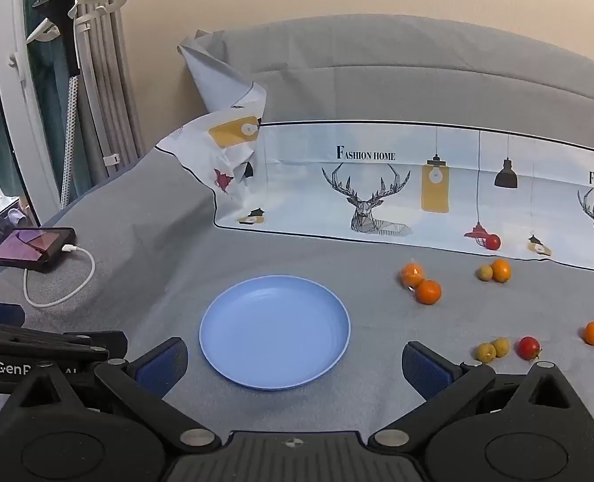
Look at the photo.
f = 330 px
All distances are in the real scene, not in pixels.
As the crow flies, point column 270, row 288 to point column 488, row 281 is 357 mm.
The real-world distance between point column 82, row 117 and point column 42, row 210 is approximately 419 mm.
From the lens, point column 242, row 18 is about 740 mm away.
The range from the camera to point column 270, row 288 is 482 mm.
